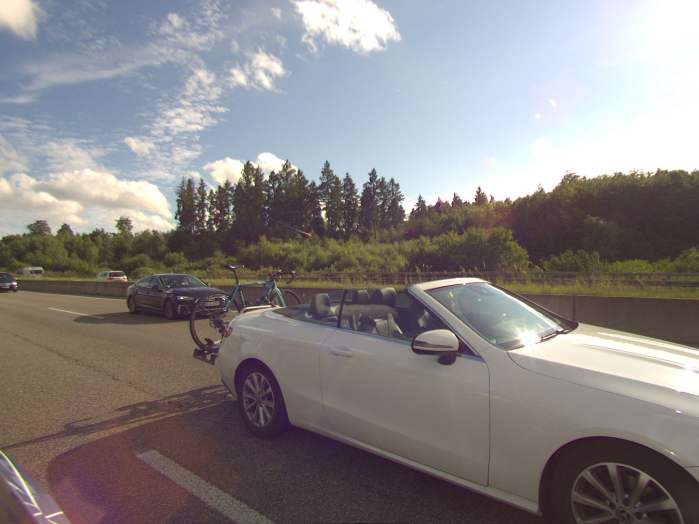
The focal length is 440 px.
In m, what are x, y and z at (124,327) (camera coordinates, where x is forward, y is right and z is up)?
(12.17, -6.13, -1.74)

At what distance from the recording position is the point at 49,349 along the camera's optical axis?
8.85 m

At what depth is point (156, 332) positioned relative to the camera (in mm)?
10781

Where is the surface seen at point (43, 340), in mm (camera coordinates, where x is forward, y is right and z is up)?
(10015, -6805, -1713)

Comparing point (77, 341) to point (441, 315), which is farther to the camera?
point (77, 341)

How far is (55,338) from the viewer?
10.5m

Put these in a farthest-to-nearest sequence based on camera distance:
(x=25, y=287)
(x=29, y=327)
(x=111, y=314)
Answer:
(x=25, y=287) → (x=111, y=314) → (x=29, y=327)

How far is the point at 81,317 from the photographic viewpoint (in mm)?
15091

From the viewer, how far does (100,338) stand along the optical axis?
10.2m

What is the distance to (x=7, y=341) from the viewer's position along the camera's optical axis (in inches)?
403

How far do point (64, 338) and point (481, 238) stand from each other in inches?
1226

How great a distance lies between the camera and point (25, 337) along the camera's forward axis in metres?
10.7

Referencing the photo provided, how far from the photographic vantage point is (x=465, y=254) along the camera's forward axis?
120ft

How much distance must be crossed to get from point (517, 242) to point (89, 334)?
3339 centimetres

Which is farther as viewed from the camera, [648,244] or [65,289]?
[648,244]

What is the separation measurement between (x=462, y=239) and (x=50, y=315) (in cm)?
3020

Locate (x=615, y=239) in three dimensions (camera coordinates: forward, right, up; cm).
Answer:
(7747, 4856, 389)

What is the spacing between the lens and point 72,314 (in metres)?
16.3

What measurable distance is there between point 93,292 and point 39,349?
22870mm

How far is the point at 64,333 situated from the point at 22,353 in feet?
10.4

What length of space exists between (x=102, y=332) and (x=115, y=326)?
4.59 feet

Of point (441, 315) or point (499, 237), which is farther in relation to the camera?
point (499, 237)

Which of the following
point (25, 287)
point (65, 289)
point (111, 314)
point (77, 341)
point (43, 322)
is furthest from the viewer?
point (25, 287)
